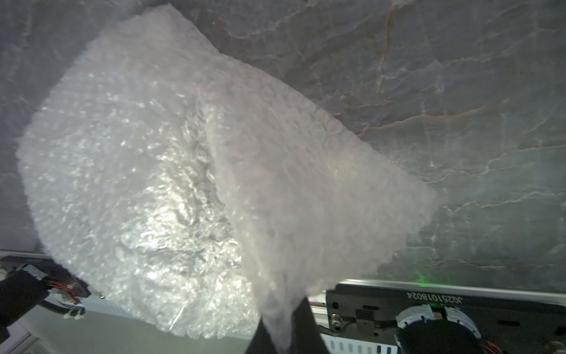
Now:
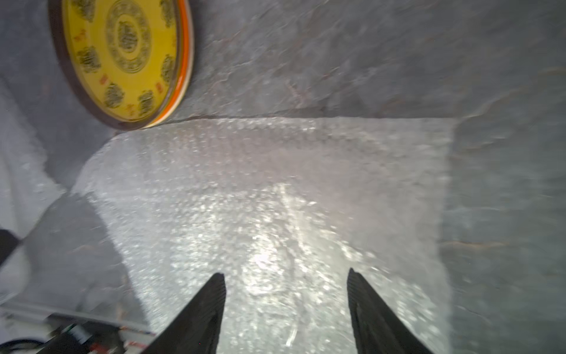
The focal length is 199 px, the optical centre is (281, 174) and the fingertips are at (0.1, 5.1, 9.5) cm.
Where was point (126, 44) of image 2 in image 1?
out of view
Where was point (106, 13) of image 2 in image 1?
out of view
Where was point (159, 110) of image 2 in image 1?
out of view
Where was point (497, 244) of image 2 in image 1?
[474, 112]
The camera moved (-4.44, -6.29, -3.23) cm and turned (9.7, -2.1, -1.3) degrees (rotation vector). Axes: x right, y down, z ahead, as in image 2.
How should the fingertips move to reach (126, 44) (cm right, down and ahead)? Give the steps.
Same point in image 1: out of view, so can't triangulate
Estimated depth ~ 17.7 cm
Right of the camera ~ -13.9 cm
Down from the camera ~ -10.8 cm
Offset = (right, down, depth) - fingertips = (-13.9, -10.8, 17.7) - (0.1, 5.1, 9.5) = (-14.0, -15.9, 8.2) cm
Is that point where the fingertips would close? no
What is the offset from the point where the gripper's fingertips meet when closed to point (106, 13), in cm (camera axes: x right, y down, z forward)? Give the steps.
Same point in image 1: out of view, so can't triangulate
Estimated depth ~ 17.4 cm
Right of the camera ~ -15.4 cm
Down from the camera ~ -13.2 cm
Offset = (right, down, depth) - fingertips = (-15.4, -13.2, 17.4) - (0.1, 5.1, 9.5) = (-15.5, -18.3, 7.9) cm
Is that point where the fingertips would close? no
